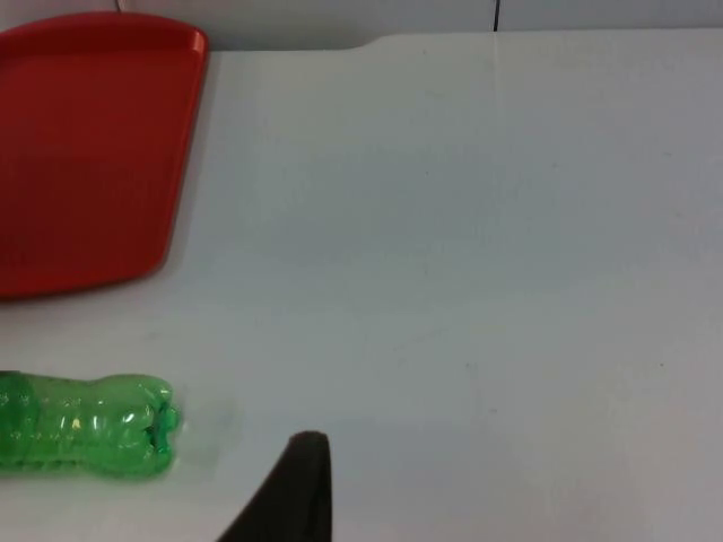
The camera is 387 mm above the table.
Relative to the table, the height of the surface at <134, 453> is 33 mm.
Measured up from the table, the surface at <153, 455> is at 26 mm.
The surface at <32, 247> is 0 mm above the table.
